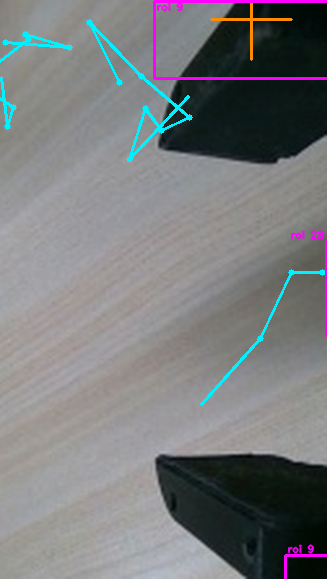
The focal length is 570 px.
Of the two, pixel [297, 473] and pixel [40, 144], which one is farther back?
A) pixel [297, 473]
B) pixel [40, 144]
B
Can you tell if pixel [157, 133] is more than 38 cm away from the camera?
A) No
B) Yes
A
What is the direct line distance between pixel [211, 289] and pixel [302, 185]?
3 cm.
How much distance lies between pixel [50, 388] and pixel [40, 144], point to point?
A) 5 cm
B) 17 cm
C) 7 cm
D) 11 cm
C
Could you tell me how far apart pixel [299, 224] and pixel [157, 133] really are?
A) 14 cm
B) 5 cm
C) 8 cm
B
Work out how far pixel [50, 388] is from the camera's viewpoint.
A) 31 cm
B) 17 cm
B
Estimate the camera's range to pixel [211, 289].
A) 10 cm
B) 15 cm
B
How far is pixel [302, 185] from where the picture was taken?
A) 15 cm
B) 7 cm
A
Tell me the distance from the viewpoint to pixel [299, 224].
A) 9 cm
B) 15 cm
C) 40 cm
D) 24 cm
B
